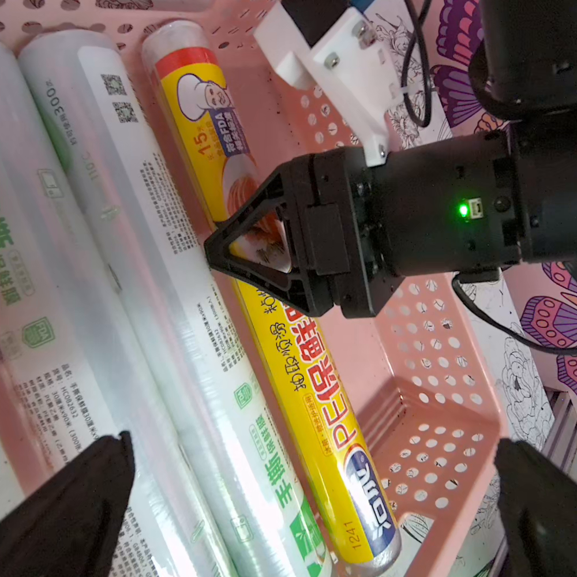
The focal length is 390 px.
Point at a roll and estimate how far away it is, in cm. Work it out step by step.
Position in the image: (108, 149)
Endpoints: (136, 333), (221, 298)
Apparent size = sqrt((221 - 136)**2 + (333 - 298)**2) = 92 px
True size ~ 4.4 cm
Depth = focal length * true size / apparent size = 390 * 4.4 / 92 = 18.7 cm
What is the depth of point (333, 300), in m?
0.175
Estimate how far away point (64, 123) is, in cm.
17.8
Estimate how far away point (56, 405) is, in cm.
15.1
